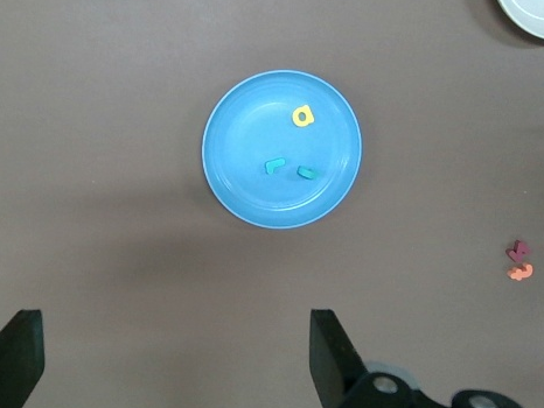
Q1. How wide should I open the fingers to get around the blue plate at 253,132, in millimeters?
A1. about 197 mm

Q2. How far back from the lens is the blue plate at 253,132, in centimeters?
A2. about 56.7 cm

